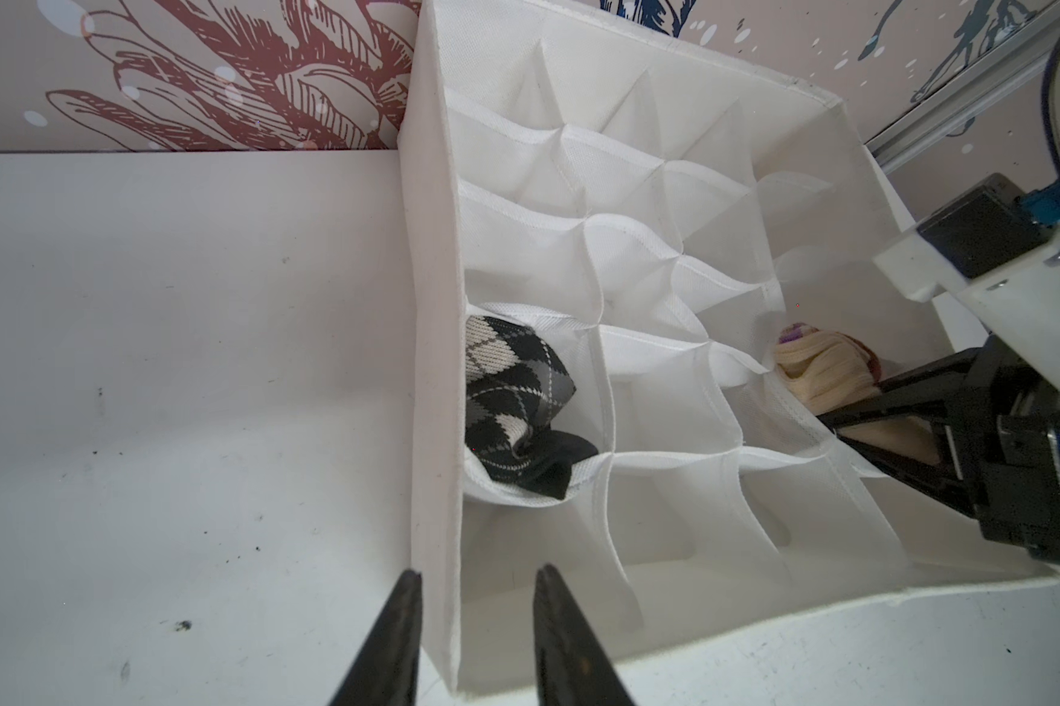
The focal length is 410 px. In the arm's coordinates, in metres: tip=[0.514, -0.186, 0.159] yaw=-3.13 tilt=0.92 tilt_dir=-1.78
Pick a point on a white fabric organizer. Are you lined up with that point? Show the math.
White fabric organizer: at (643, 192)
Where the gripper would land if lowered vertically: (443, 579)
Offset right in the image ≈ 0.139 m
Offset up in the image ≈ 0.215 m
Image right, in the arm's axes = (cos(yaw), sin(yaw)) = (cos(-3.13), sin(-3.13)) = (-1.000, -0.012)
Image up, in the arm's axes = (-sin(yaw), cos(yaw)) = (0.012, -1.000)
Move = offset right · image right + offset up · image up = 0.139 · (-1.000, -0.012) + 0.215 · (0.012, -1.000) = (-0.136, -0.217) m
Goal = tip + move = (0.514, -0.186) + (-0.136, -0.217) = (0.378, -0.403) m
Length of the move = √((-0.136)² + (-0.217)²) = 0.256 m
Lined up (within 0.02 m)? 0.256 ≥ 0.02, so no
